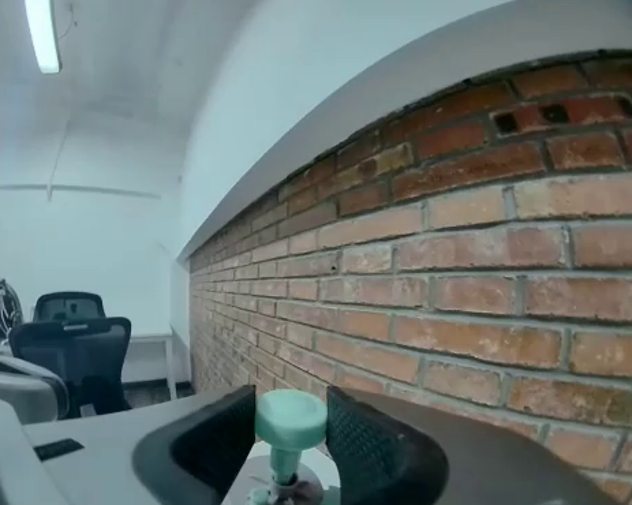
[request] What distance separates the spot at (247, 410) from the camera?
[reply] 3.0 in
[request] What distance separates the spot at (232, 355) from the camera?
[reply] 31.3 in
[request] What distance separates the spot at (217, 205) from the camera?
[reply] 25.7 in
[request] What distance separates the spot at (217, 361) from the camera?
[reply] 37.7 in
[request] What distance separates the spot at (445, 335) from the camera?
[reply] 9.9 in
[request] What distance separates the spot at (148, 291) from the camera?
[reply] 63.3 in
